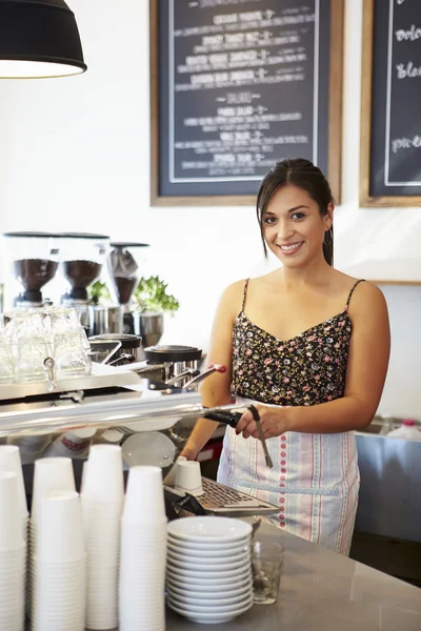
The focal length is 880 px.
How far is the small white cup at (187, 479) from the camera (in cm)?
170.4
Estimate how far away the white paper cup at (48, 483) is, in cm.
135.6
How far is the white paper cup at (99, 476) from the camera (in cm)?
137.4
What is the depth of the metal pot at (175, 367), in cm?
203.9
